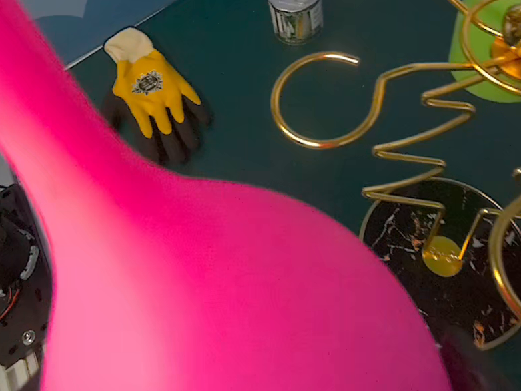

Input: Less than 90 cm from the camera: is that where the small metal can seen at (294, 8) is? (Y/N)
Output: Y.
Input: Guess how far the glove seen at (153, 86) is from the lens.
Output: 59.8 cm.
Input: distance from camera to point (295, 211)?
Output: 7.3 cm.
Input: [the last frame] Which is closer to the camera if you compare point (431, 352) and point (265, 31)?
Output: Point (431, 352).
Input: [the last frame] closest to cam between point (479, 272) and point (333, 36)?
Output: Point (479, 272).
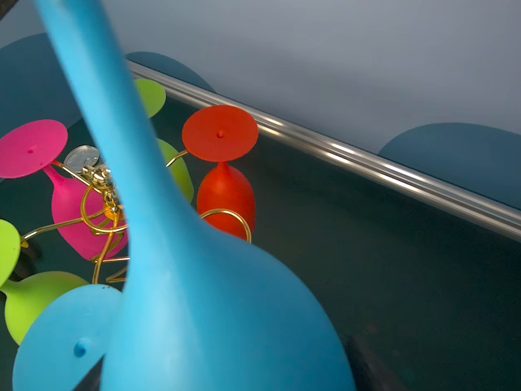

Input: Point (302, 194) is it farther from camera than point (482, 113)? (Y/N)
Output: Y.
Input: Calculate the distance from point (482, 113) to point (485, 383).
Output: 37.4 cm.
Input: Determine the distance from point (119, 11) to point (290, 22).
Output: 46.3 cm.
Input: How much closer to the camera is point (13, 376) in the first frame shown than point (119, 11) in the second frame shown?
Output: 16.5 cm.
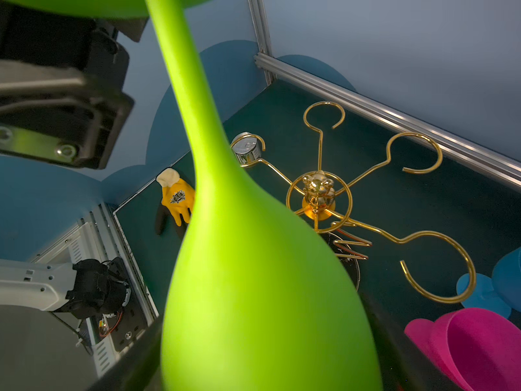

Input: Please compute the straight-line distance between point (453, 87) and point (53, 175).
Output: 96.9 cm.
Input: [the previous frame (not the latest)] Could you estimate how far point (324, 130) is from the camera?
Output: 62.2 cm.
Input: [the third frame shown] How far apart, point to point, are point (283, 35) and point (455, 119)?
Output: 51.6 cm.
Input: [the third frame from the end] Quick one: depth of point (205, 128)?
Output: 58.3 cm.
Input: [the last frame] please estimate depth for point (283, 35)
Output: 65.9 cm.
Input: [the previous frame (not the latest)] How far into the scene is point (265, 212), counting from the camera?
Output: 58.1 cm.
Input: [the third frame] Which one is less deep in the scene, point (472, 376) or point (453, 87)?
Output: Point (472, 376).
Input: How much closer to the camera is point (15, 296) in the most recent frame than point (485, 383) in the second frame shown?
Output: 7.6 cm.
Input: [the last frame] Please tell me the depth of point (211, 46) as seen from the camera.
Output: 64.7 cm.
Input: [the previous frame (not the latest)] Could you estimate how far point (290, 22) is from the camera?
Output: 49.3 cm.
